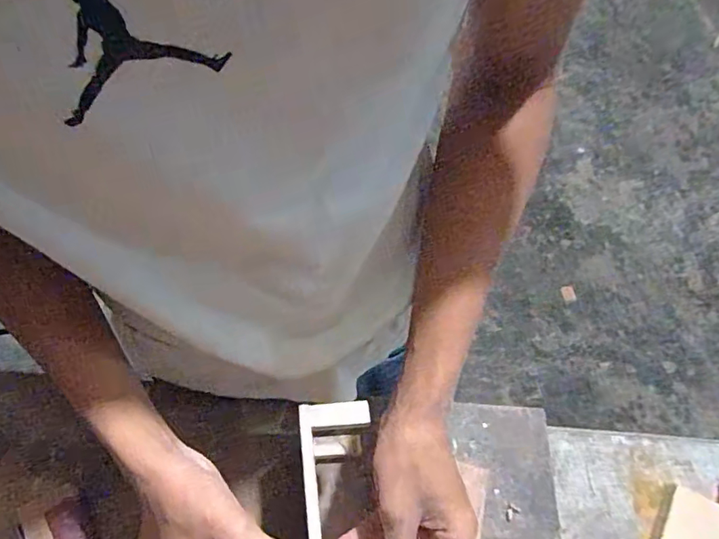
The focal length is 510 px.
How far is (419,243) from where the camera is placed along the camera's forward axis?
16.34 inches

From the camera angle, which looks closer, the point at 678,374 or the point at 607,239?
the point at 678,374

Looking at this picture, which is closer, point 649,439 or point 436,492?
point 436,492

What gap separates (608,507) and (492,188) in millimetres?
370

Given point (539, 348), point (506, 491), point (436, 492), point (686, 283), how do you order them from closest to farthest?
point (436, 492), point (506, 491), point (539, 348), point (686, 283)

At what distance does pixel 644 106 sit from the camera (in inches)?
84.59

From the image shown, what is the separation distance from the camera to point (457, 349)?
1.218 ft

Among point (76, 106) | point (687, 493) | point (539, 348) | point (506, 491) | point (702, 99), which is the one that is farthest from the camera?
point (702, 99)

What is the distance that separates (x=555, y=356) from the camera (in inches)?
60.54

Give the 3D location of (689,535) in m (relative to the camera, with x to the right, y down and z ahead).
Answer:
(0.304, 0.254, 0.521)

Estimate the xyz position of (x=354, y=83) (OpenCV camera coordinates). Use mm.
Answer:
(-4, -82, 238)

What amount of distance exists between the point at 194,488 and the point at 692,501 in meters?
0.49

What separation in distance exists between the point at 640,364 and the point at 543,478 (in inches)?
47.83

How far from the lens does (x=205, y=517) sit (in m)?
0.30

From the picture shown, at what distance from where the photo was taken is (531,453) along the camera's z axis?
20.19 inches

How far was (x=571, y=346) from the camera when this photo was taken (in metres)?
1.57

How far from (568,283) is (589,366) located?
283 millimetres

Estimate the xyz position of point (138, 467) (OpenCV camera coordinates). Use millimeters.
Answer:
(-147, 132, 310)

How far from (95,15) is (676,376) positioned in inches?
66.98

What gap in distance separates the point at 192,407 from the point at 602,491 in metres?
0.42

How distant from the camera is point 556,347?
61.03 inches

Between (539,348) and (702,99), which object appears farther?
(702,99)

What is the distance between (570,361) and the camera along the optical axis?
153.9 cm
